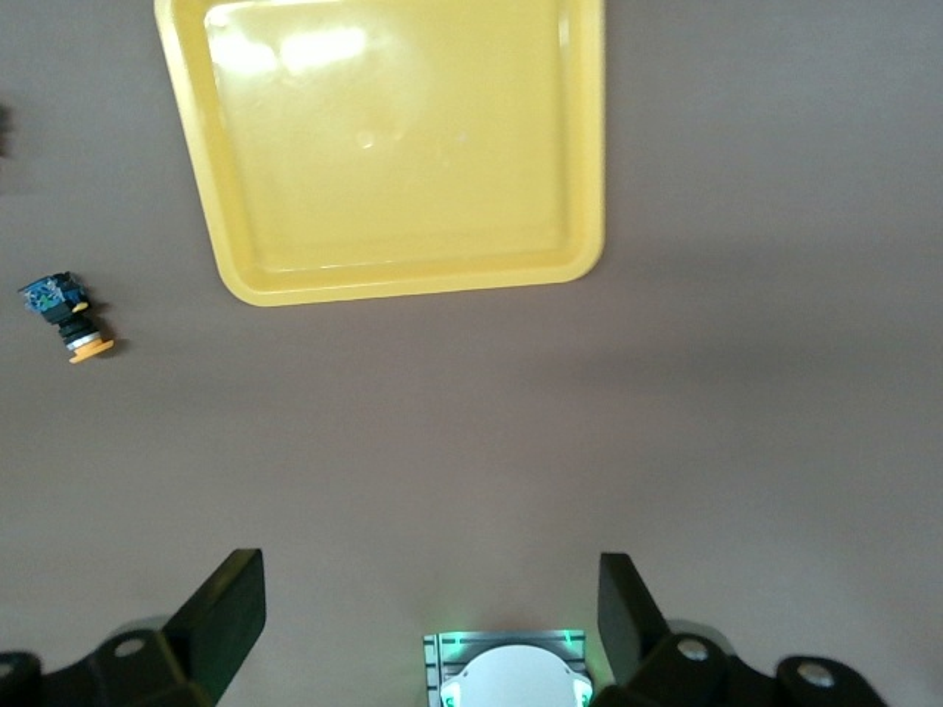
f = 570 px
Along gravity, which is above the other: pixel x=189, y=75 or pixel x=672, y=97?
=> pixel x=189, y=75
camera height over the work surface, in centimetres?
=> 51.7 centimetres
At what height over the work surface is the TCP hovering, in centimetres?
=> 38.5 centimetres
